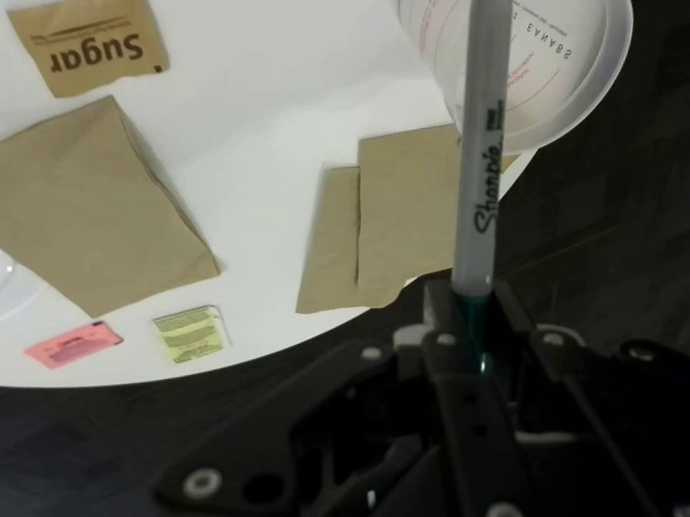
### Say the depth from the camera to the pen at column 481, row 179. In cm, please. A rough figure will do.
The range from the camera to the pen at column 481, row 179 is 15 centimeters.

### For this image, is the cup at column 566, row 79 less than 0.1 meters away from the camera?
no

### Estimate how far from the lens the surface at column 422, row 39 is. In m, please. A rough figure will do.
The camera is separated from the surface at column 422, row 39 by 0.28 meters.

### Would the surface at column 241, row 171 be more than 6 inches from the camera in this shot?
yes

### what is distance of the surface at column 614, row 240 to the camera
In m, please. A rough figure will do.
In this image, the depth of the surface at column 614, row 240 is roughly 2.16 meters.

